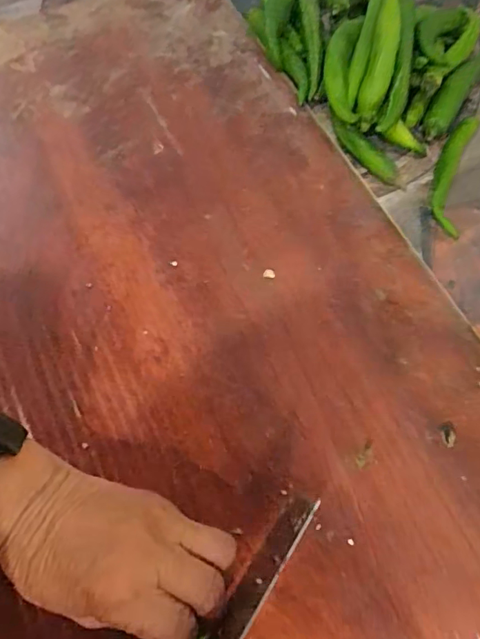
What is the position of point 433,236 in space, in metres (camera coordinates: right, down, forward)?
(0.168, -0.073, 0.424)

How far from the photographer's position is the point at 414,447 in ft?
1.114

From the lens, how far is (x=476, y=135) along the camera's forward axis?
47.7cm

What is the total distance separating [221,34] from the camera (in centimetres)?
51.9

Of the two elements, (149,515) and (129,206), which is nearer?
(149,515)

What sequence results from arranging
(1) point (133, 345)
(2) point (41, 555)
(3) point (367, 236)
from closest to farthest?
(2) point (41, 555) < (1) point (133, 345) < (3) point (367, 236)

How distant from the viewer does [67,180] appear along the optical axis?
44.4 centimetres

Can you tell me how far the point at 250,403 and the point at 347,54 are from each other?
33.3cm

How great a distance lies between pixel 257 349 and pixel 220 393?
45 millimetres

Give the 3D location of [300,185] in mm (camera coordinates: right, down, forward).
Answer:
(54, -120, 440)

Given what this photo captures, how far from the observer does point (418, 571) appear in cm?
30.9

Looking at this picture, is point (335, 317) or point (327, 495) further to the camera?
point (335, 317)

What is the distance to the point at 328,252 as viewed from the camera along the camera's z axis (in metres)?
0.404

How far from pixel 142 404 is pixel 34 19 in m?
0.446

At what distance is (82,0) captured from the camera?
54.5 cm

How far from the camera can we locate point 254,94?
482 millimetres

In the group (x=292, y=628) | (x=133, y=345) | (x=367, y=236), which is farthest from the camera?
(x=367, y=236)

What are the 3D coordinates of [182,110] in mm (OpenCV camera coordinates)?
(-55, -202, 478)

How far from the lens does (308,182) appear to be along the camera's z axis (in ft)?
1.443

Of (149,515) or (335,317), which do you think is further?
(335,317)

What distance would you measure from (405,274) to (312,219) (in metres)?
0.092

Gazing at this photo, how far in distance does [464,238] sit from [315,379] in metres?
0.195

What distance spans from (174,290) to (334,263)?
0.131 metres
